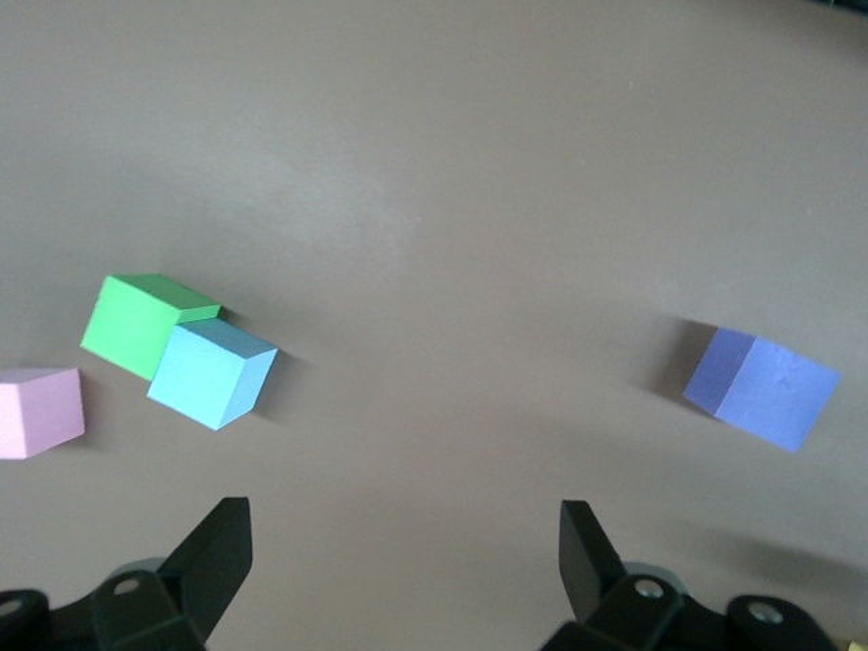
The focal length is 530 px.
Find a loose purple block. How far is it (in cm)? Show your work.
Pixel: (764, 391)
Edge pixels: (741, 428), (779, 346)
Size in pixels = √((779 − 741)² + (428 − 346)²) = 90 px
Physical size ≈ 6.0 cm
Distance from the camera = focal length × physical size ÷ size in pixels = 530 × 6.0 ÷ 90 = 35.3 cm
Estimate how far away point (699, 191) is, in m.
0.393
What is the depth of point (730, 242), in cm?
39.5
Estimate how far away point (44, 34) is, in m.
0.425
